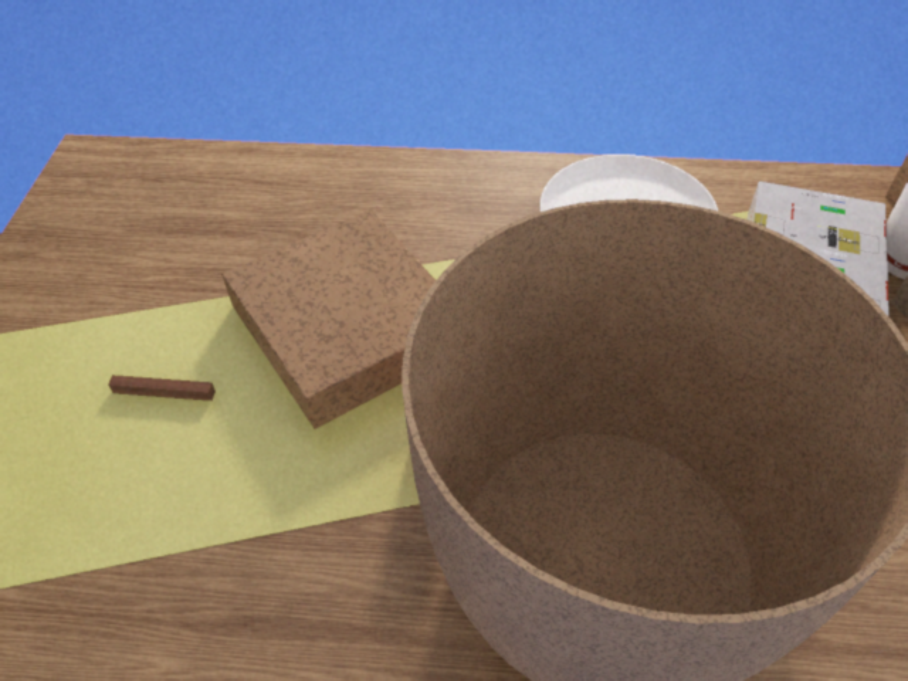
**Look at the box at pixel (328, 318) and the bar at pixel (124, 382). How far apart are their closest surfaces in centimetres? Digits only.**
4.2

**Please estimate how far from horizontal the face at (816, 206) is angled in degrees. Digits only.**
0

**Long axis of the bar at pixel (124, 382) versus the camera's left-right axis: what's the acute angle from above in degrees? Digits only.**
6

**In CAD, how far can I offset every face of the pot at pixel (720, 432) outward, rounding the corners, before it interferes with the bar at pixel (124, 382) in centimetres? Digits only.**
18.5

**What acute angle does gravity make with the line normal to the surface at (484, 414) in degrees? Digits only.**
78

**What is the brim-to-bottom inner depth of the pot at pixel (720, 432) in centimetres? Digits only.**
17.6

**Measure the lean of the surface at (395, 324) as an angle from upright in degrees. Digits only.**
90

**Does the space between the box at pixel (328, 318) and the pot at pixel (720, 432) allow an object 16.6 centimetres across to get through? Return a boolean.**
false

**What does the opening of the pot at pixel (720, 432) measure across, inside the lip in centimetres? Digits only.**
21.0

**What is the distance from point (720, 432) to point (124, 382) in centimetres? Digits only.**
39.1

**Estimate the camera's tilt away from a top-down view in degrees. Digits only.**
40

